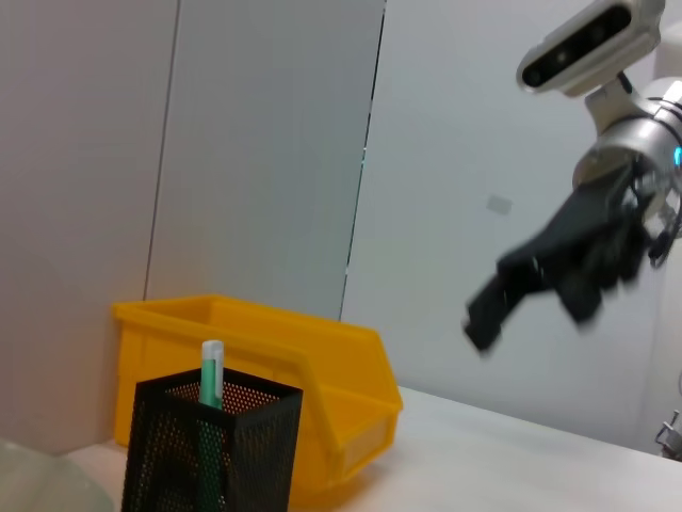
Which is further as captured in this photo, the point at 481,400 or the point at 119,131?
the point at 481,400

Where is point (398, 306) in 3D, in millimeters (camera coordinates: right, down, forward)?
(88, 66, 893)

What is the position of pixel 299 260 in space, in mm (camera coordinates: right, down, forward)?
(-42, 3, 800)

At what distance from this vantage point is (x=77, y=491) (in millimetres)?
356

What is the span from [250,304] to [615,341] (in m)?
0.456

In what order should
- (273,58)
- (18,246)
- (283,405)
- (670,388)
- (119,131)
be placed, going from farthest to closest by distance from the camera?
(670,388), (273,58), (119,131), (18,246), (283,405)

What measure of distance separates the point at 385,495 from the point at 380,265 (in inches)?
16.38

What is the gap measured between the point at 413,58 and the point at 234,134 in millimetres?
345

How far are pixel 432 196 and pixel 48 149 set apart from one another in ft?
1.734

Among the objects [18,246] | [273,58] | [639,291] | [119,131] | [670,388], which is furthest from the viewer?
[670,388]

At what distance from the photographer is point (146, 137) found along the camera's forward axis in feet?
1.776

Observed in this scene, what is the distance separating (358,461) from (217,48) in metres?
0.385

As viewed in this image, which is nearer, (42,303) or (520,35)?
(42,303)

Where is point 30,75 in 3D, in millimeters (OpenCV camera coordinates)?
(-204, -124, 441)

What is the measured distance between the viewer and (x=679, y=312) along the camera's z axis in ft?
6.953

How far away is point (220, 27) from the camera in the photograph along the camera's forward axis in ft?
1.966

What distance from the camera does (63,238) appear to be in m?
0.485

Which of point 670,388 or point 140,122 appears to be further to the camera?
point 670,388

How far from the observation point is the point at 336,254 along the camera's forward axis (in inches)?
34.71

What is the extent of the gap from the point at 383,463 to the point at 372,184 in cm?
42.5

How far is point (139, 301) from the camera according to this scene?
22.22 inches

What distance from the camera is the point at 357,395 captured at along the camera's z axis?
0.578 m

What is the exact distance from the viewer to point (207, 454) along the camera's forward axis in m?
0.345
